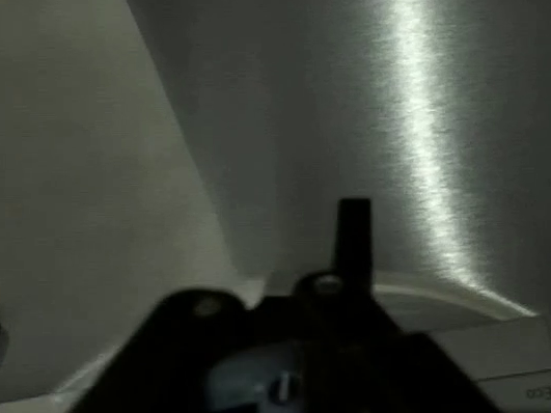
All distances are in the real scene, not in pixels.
The distance separating the spot at pixel <12, 193> and the spot at pixel <141, 125> is roughly 7.3 cm.
The distance from the camera to the spot at pixel <12, 193> is 39.5 cm.
The distance separating the spot at pixel <461, 197> and the spot at pixel <85, 259> is roughly 16.2 cm.
As for the spot at pixel <108, 254> and the spot at pixel <141, 125>, the farther away is the spot at pixel <141, 125>.
The range from the camera to the spot at pixel <243, 80> is 43.3 cm.
Looking through the camera, the spot at pixel <461, 197> is about 30.8 cm away.
From the viewpoint of this photo, the spot at pixel <315, 142> is 36.6 cm away.
Along the camera's viewing axis, the spot at pixel <85, 259> is 33.8 cm out.
